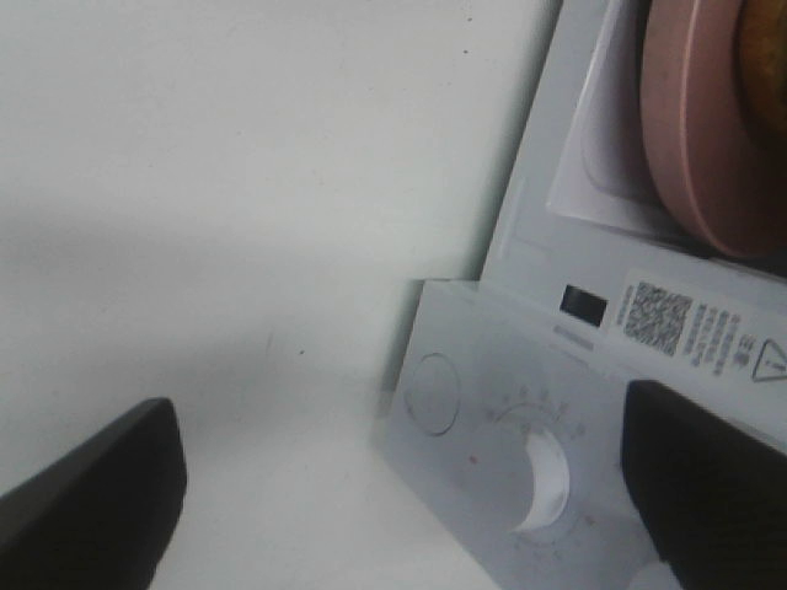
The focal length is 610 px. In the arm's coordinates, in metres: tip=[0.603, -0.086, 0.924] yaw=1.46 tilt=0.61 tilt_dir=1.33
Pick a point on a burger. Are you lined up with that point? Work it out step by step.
Burger: at (770, 48)
Going straight down, the gripper lands at: (159, 214)
Gap right in the picture ≈ 0.256 m
Gap up in the picture ≈ 0.055 m
Picture right, in the arm's axes = (cos(yaw), sin(yaw)) = (cos(1.46), sin(1.46)) = (0.111, 0.994)
Picture up, in the arm's axes = (-sin(yaw), cos(yaw)) = (-0.994, 0.111)
Move = gap right · picture right + gap up · picture up = 0.256 · (0.111, 0.994) + 0.055 · (-0.994, 0.111) = (-0.026, 0.261) m
Target = tip + move = (0.603, -0.086) + (-0.026, 0.261) = (0.577, 0.175) m
Distance to move = √((-0.026)² + 0.261²) = 0.262 m
Lined up (within 0.02 m)? 0.262 ≥ 0.02, so no
